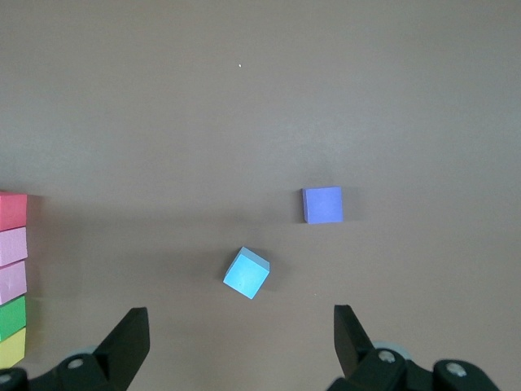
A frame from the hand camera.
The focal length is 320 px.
The blue block at x=248, y=270 is located 386 mm from the end effector's fingertips.
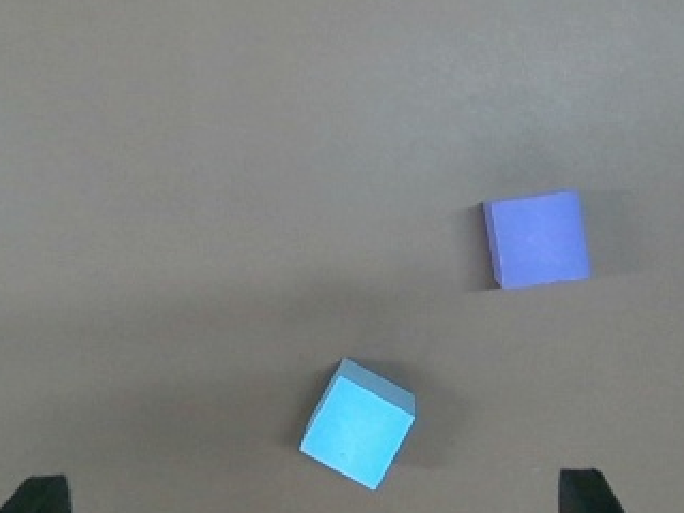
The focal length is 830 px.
The blue block at x=362, y=417 is located 414 mm from the end effector's fingertips.
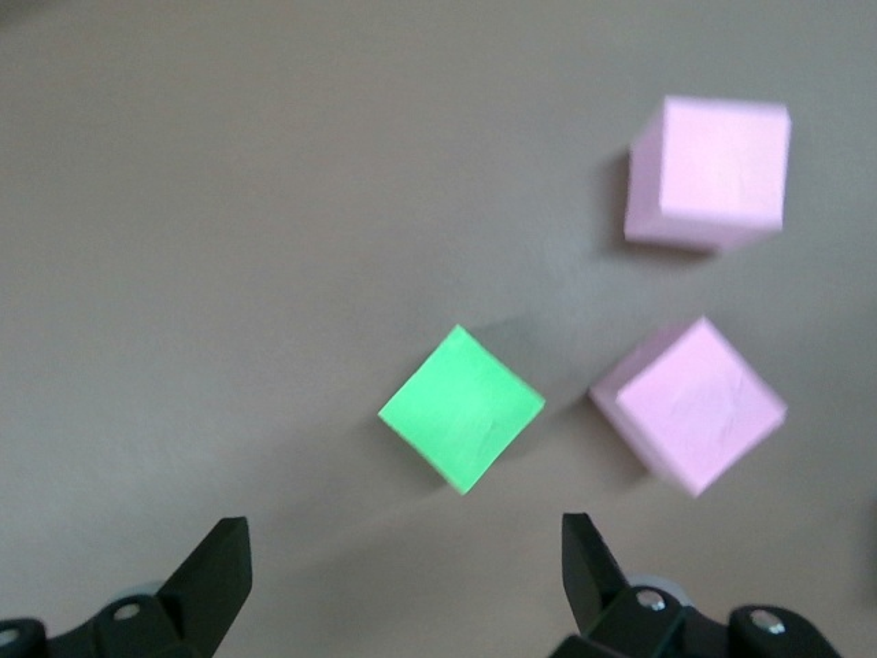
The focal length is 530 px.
The green block is located 109 mm from the end effector's fingertips.
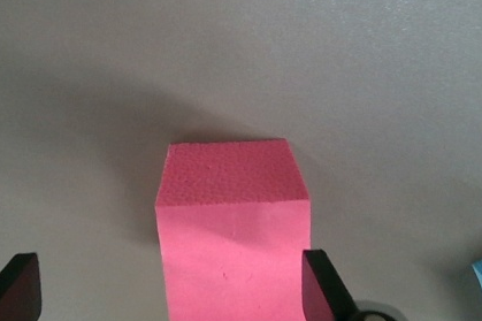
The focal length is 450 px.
The pink block is located 29 mm from the end effector's fingertips.
